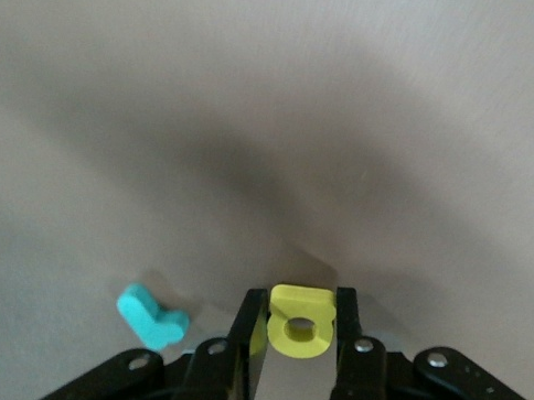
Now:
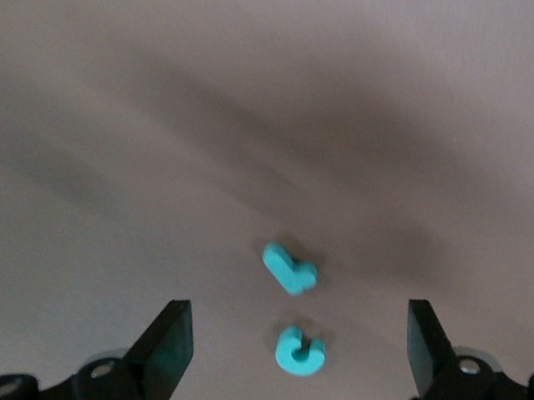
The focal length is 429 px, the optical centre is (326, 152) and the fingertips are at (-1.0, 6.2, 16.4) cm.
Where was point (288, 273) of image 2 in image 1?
[148, 323]
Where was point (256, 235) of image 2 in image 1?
[117, 274]
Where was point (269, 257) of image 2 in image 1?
[126, 301]
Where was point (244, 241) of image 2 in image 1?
[98, 280]
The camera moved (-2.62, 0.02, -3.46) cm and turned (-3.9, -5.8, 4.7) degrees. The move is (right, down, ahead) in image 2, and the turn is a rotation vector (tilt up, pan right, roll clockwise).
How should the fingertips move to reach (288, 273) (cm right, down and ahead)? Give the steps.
In image 1: (148, 323)
Lens distortion: small
Corrected for the turn = (148, 323) rotated by (3.9, 5.8, -4.7) degrees = (213, 296)
Shift in x = 213 - 288 = -75 px
Pixels from centre = 213 - 326 = -113 px
Depth = (focal length · move right - pixels from centre · move ahead) / shift = (429 · (-2.62) - (-113) · (-3.46)) / (-75) = (-1123.98 - 390.98) / (-75) = -1514.96 / (-75) = 20.2 cm
Right of the camera = (x - centre x) · depth / focal length = (288 - 326) · 20.2 / 429 = -1.8 cm
Down from the camera = (y - centre y) · depth / focal length = (273 - 152) · 20.2 / 429 = 5.7 cm
From the fingertips = (right, down, depth) - fingertips = (-1.8, 5.7, 20.2) - (-1.0, 6.2, 16.4) = (-0.8, -0.5, 3.8) cm
Would the fingertips close on that exact spot? no
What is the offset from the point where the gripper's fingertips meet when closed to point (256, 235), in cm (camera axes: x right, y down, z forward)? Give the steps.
In image 1: (117, 274)
Lens distortion: small
Corrected for the turn = (117, 274) rotated by (3.9, 5.8, -4.7) degrees = (180, 253)
Shift in x = 180 - 256 = -76 px
Pixels from centre = 180 - 326 = -146 px
Depth = (focal length · move right - pixels from centre · move ahead) / shift = (429 · (-2.62) - (-146) · (-3.46)) / (-76) = (-1123.98 - 505.16) / (-76) = -1629.14 / (-76) = 21.4 cm
Right of the camera = (x - centre x) · depth / focal length = (256 - 326) · 21.4 / 429 = -3.5 cm
Down from the camera = (y - centre y) · depth / focal length = (235 - 152) · 21.4 / 429 = 4.1 cm
From the fingertips = (right, down, depth) - fingertips = (-3.5, 4.1, 21.4) - (-1.0, 6.2, 16.4) = (-2.5, -2.1, 5.0) cm
Would the fingertips close on that exact spot? no
